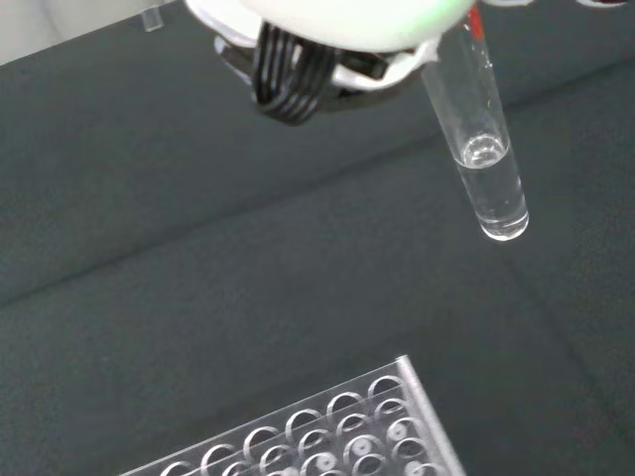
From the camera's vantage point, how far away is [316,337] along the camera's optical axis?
1.405 ft

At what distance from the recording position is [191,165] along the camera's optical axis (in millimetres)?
545

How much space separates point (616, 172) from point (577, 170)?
27 mm

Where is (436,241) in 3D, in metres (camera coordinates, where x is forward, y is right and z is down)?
(0.456, 0.087, 0.002)

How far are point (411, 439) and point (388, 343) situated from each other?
3.32 inches

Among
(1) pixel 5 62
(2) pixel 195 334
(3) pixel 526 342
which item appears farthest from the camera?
(1) pixel 5 62

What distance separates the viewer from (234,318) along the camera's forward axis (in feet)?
1.471

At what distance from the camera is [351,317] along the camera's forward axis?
0.432 meters

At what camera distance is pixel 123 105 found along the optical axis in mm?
607

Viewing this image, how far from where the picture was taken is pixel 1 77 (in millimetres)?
668

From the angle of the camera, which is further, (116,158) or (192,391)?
(116,158)

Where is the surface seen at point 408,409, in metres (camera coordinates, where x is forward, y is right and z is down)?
(0.338, 0.049, 0.095)

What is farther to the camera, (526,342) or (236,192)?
(236,192)

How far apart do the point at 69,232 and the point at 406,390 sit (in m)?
0.336

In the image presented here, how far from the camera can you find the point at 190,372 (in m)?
0.430

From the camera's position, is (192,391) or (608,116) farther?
(608,116)

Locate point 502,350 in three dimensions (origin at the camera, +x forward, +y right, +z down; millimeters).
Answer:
(400, 120, 74)

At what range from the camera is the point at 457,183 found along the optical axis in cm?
48.3

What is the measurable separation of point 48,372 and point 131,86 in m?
0.307

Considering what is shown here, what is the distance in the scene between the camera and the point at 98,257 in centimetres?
50.3

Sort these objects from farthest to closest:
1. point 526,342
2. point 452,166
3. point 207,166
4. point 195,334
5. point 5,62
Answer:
point 5,62
point 207,166
point 452,166
point 195,334
point 526,342

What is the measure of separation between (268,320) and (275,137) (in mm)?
185

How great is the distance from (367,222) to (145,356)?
0.195 m
